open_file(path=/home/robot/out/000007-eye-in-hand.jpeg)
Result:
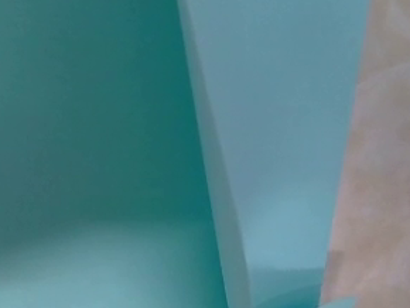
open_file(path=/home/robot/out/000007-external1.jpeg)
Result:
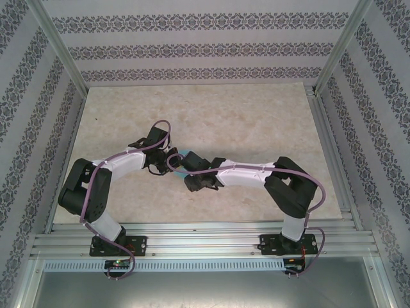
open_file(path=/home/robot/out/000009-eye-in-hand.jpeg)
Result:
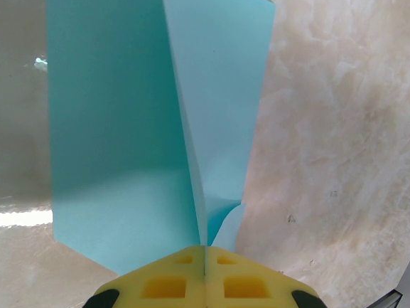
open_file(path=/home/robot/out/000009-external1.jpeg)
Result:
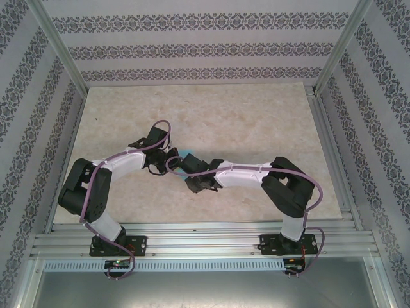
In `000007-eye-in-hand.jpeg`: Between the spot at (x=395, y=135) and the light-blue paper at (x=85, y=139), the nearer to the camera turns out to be the light-blue paper at (x=85, y=139).
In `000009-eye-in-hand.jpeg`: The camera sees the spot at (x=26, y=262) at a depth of 0.101 meters.
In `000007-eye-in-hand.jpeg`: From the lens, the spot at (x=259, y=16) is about 0.118 meters away.
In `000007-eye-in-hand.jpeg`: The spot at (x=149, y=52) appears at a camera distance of 0.107 meters.
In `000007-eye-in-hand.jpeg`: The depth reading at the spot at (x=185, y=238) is 0.124 meters.
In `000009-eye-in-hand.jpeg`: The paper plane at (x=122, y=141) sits 0.104 meters from the camera.
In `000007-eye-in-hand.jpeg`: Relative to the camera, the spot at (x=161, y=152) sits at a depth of 0.114 meters.
